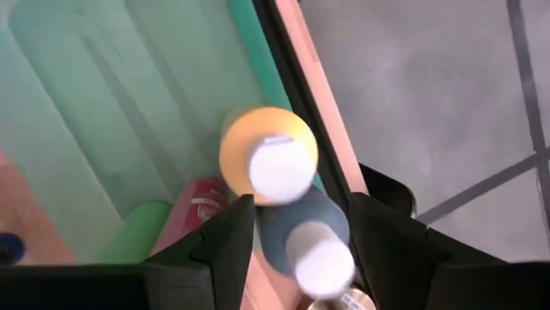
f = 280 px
Straight-line range from the fingertips to the yellow bottle located at (268, 155): 1 inch.
